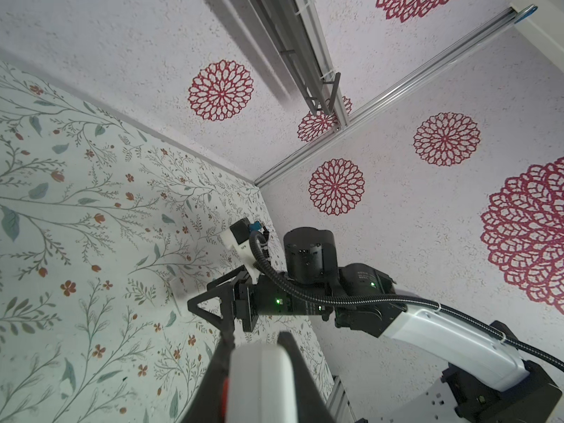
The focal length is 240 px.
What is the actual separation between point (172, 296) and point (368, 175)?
2.464 ft

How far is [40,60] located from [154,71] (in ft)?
0.60

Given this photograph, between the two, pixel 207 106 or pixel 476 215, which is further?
pixel 476 215

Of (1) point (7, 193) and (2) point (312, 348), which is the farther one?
(2) point (312, 348)

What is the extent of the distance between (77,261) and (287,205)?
0.76 m

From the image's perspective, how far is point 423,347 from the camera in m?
0.35

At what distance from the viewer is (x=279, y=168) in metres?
1.00

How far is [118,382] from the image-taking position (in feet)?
0.88

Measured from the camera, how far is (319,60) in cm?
58.9

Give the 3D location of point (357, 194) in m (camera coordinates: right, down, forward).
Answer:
(0.269, -0.059, 0.897)

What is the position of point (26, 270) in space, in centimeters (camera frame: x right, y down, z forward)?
(-28.1, 6.1, 23.3)

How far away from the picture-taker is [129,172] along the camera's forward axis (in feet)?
1.38

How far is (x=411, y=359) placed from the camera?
777mm

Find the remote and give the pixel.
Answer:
[259, 384]

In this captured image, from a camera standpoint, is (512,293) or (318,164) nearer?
(512,293)

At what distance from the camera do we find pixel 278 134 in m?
0.83

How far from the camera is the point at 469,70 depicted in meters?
0.81

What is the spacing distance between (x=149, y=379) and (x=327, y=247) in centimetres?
28.5
